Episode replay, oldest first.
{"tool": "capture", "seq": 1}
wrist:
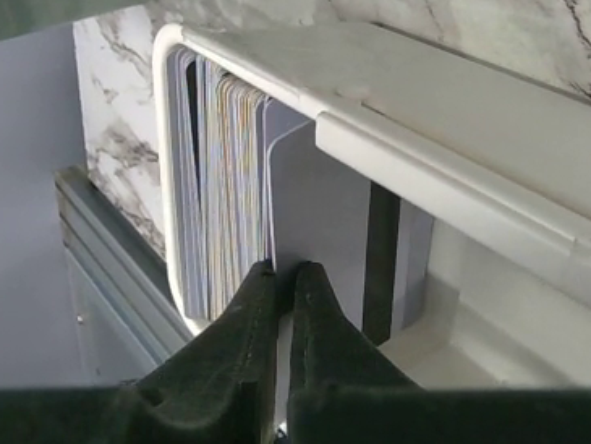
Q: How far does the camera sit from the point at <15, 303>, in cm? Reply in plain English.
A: Estimated at 53.0 centimetres.
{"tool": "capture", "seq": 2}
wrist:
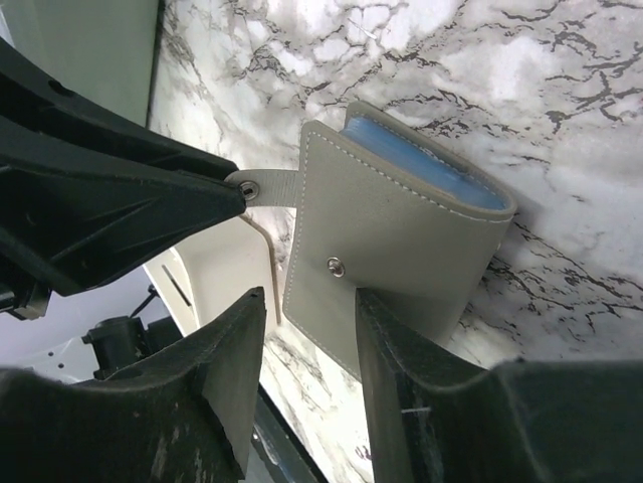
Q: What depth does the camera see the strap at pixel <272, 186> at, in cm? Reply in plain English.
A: Somewhere near 17.7 centimetres.
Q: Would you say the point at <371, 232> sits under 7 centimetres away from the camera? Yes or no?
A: No
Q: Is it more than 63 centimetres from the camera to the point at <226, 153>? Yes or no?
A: No
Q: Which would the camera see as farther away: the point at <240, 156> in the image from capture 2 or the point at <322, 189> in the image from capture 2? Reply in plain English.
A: The point at <240, 156> in the image from capture 2 is farther.
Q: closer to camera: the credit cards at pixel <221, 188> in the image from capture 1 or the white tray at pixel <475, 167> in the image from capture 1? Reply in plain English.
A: The white tray is closer.
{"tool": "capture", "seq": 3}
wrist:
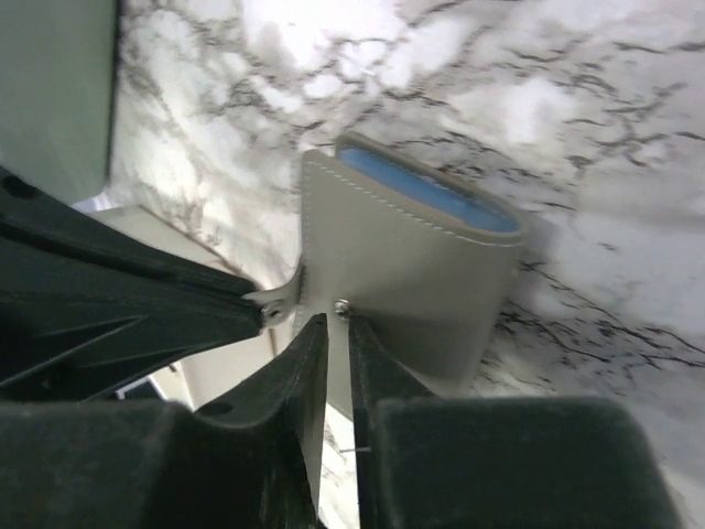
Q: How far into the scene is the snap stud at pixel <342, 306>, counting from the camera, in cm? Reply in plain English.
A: 14.8 centimetres or so.
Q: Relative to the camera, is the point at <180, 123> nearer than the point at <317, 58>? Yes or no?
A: No
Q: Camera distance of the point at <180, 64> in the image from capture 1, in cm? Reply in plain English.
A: Around 16.5 centimetres.
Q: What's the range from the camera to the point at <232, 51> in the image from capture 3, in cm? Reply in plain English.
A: 20.1 centimetres.
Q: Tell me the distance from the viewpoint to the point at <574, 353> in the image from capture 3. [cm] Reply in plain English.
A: 12.1 centimetres from the camera.
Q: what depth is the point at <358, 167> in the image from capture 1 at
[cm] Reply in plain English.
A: 11.9 centimetres.
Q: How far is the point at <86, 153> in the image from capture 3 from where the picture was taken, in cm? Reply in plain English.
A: It's roughly 41.4 centimetres from the lens.
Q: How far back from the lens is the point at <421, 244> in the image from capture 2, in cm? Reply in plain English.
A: I'd say 12.0 centimetres.
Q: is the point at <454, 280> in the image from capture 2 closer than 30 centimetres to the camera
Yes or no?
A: Yes
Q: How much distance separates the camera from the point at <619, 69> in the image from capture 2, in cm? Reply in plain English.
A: Around 8.7 centimetres.
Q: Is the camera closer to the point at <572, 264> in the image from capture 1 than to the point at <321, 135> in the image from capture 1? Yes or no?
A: Yes
